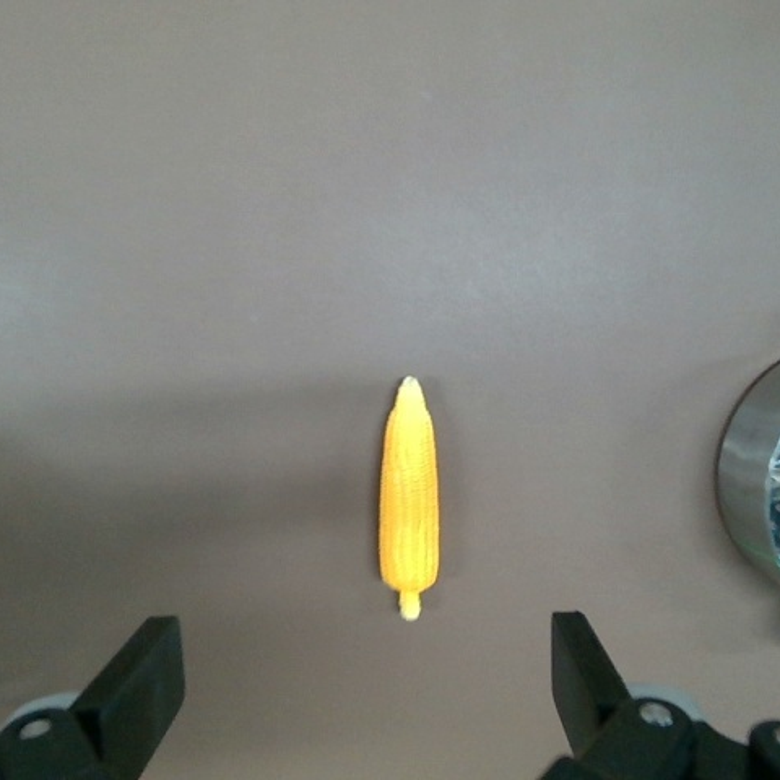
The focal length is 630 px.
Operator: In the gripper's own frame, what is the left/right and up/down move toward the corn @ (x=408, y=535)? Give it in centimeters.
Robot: right 1.3 centimeters; down 9.9 centimeters
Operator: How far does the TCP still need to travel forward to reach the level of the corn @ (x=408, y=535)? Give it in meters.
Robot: 0.347 meters
